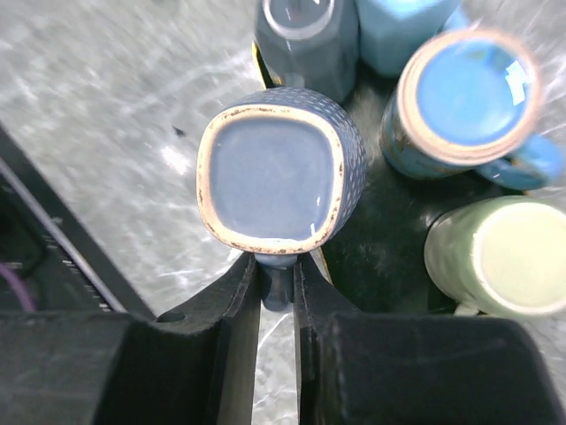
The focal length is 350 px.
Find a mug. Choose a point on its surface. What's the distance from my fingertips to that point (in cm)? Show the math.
Where the fingertips would meet: at (277, 253), depth ≈ 14.9 cm
Mug: at (462, 108), depth ≈ 20.8 cm
Forward = object depth - fingertip depth = 20.8 - 14.9 = 5.9 cm
Right of the fingertips ≈ 11.0 cm
Down from the fingertips ≈ -8.0 cm
Distance = √(forward² + right² + down²) = √(5.9² + 11.0² + (-8.0)²) = 14.8 cm
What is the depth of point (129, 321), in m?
0.035
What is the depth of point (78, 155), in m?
0.385
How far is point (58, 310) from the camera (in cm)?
38.7
